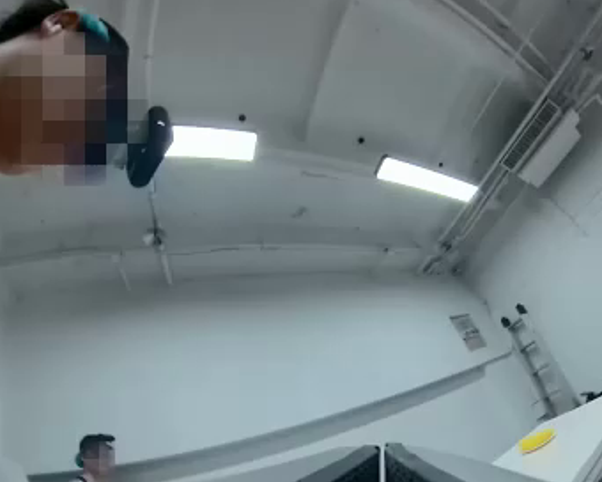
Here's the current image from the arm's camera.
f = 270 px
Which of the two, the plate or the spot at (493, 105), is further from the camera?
The spot at (493, 105) sits farther back.
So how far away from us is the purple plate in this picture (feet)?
I can't find the purple plate in this picture.
